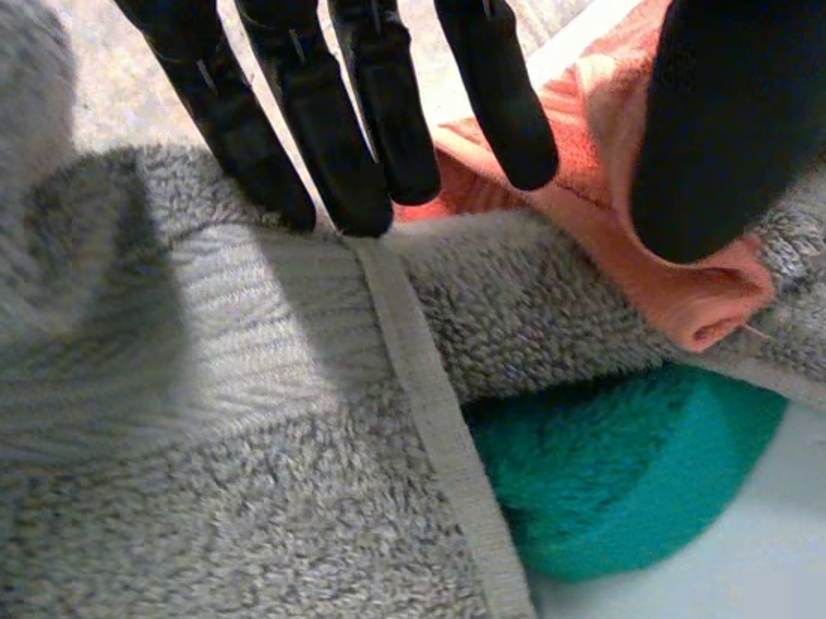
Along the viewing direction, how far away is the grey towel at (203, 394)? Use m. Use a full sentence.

The grey towel at (203, 394) is at a depth of 0.101 metres.

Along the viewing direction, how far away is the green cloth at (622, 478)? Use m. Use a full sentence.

The green cloth at (622, 478) is at a depth of 0.108 metres.

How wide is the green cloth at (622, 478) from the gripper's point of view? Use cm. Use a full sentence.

The width of the green cloth at (622, 478) is 3.5 centimetres.

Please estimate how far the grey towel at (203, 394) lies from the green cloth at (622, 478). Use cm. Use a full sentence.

In the real scene, the grey towel at (203, 394) and the green cloth at (622, 478) are separated by 7.6 centimetres, point to point.

